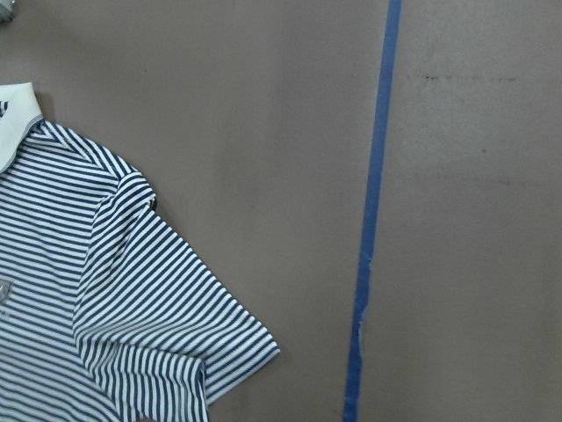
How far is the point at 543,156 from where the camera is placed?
0.944 ft

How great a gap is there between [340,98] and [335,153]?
0.046 meters

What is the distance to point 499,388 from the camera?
264mm

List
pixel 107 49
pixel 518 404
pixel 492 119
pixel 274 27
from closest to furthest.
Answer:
1. pixel 518 404
2. pixel 492 119
3. pixel 274 27
4. pixel 107 49

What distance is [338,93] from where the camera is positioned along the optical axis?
328mm

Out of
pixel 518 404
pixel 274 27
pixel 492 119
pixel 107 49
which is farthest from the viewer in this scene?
pixel 107 49

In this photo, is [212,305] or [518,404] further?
[212,305]

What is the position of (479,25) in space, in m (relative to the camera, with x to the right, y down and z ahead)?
(0.154, -0.144, 0.316)

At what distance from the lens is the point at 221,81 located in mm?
352

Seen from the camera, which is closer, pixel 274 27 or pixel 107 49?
pixel 274 27

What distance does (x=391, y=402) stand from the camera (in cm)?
27.5

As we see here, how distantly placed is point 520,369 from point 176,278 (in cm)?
25.3

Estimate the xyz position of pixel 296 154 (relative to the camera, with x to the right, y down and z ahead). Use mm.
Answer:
(11, -44, 325)

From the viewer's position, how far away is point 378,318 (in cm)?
28.8

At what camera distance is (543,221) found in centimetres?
27.9

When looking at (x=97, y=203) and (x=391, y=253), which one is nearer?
(x=391, y=253)

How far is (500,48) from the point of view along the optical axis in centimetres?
30.9

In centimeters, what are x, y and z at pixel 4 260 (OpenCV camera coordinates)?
(-24.5, 4.5, 35.7)

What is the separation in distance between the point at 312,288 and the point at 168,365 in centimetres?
12.2

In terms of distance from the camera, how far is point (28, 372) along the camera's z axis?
12.88 inches

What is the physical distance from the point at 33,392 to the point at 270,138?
27.8cm

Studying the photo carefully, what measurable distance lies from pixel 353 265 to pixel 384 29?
19.3 cm

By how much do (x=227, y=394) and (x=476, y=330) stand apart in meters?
0.182
